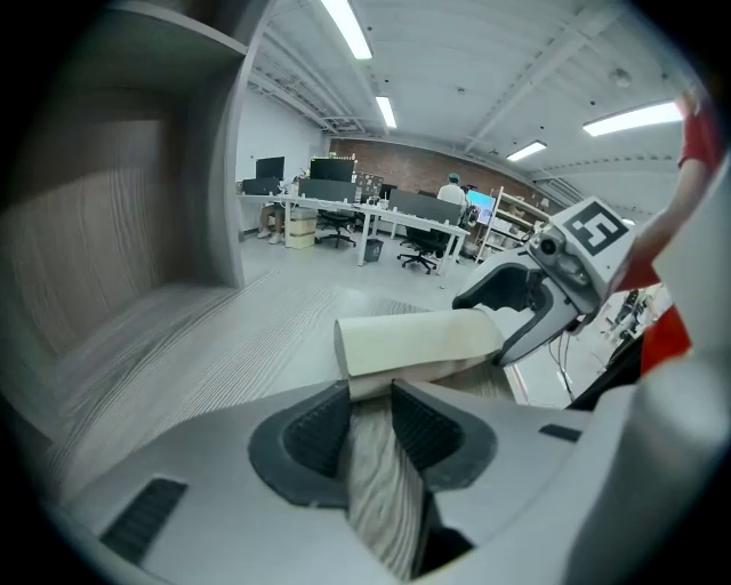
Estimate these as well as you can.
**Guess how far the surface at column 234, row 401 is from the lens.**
90 millimetres.

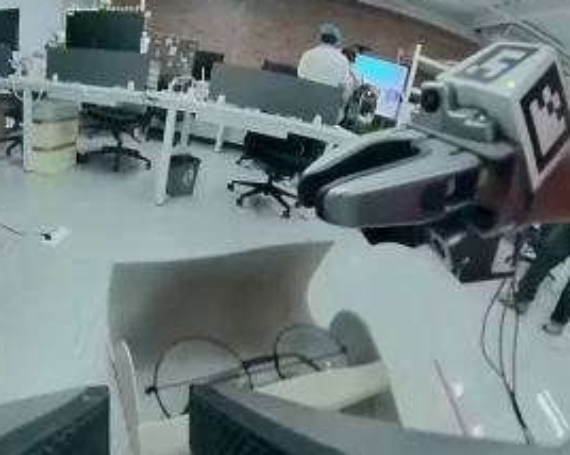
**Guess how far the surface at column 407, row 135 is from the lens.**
264 millimetres.

